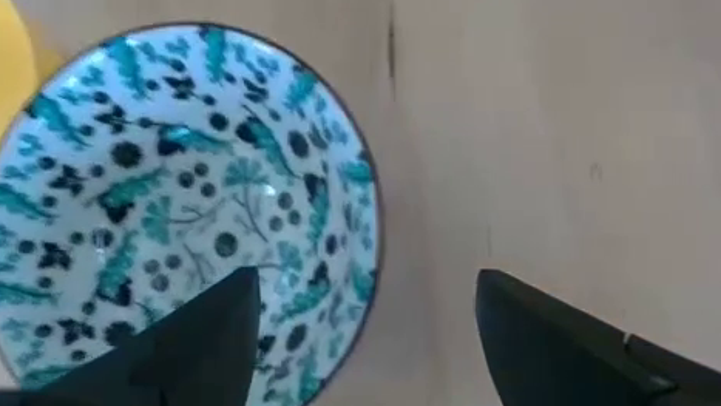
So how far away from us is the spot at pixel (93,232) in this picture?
Roughly 14.5 cm.
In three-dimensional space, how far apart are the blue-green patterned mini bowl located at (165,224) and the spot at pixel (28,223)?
Best guess: 3.7 cm.
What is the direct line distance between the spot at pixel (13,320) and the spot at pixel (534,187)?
Approximately 15.1 cm.
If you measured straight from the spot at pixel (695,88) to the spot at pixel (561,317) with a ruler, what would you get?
Around 11.1 cm.
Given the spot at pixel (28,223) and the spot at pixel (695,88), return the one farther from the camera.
The spot at pixel (695,88) is the more distant one.
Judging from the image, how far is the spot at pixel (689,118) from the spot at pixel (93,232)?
Roughly 18.0 cm in a straight line.
